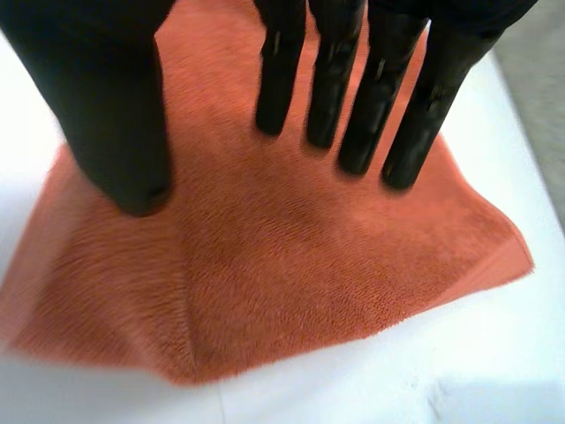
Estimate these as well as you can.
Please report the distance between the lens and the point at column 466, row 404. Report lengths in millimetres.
270

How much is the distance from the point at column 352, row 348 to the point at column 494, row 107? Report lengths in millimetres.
433

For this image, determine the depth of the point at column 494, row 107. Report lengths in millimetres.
486

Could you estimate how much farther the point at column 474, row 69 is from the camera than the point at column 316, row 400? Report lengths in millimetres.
283

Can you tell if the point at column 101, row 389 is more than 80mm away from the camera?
yes

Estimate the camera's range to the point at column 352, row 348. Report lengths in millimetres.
227

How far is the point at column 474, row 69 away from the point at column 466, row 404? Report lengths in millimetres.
429

